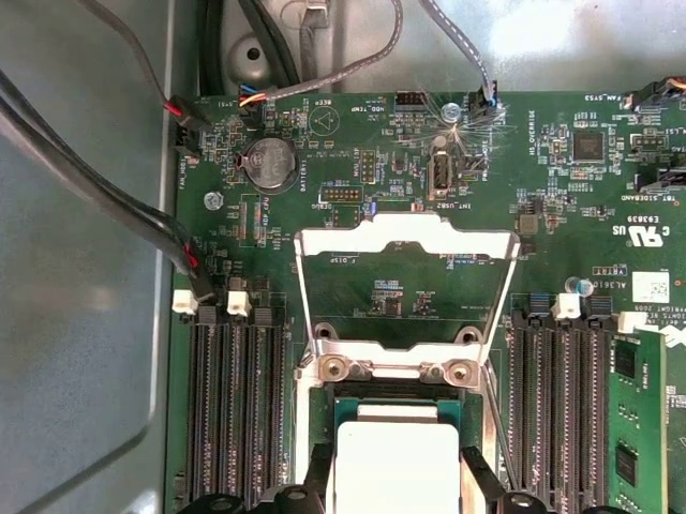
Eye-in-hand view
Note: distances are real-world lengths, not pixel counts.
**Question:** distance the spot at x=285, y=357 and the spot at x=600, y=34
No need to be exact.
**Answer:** 0.20 m.

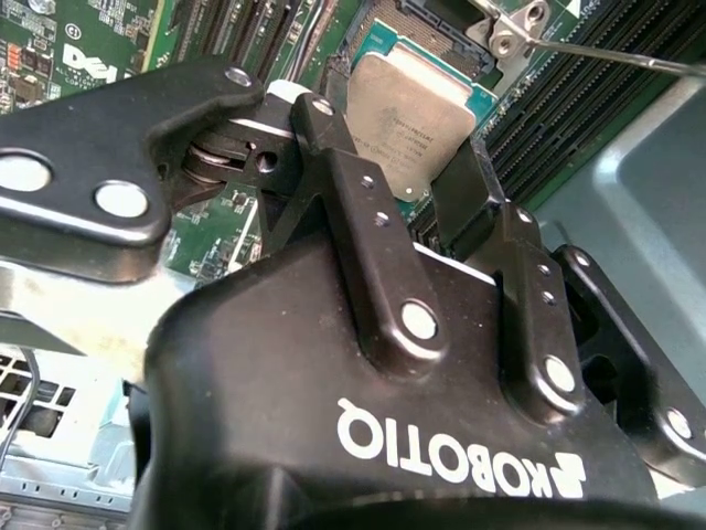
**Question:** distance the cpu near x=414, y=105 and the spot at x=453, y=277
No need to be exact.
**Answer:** 0.07 m.

